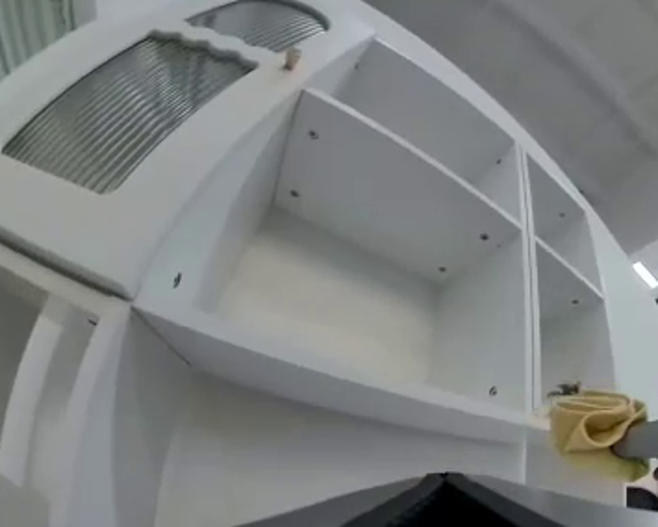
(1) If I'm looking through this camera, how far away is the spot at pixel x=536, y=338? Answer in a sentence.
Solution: The distance between the lens and the spot at pixel x=536, y=338 is 28.7 centimeters.
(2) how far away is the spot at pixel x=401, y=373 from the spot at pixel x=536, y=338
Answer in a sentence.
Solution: The 3D distance between the spot at pixel x=536, y=338 and the spot at pixel x=401, y=373 comes to 25.6 centimeters.
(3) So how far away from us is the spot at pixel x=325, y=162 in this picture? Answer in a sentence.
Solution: Relative to the camera, the spot at pixel x=325, y=162 sits at a depth of 45.0 centimeters.
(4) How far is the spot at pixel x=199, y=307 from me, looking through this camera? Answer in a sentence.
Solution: The spot at pixel x=199, y=307 is at a depth of 36.2 centimeters.
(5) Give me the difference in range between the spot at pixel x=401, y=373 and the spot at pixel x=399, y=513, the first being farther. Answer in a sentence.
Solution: The range offset of the spot at pixel x=401, y=373 beyond the spot at pixel x=399, y=513 is 40.8 centimeters.
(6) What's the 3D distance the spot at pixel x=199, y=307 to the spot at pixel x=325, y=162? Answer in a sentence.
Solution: In the real scene, the spot at pixel x=199, y=307 and the spot at pixel x=325, y=162 are separated by 26.9 centimeters, point to point.
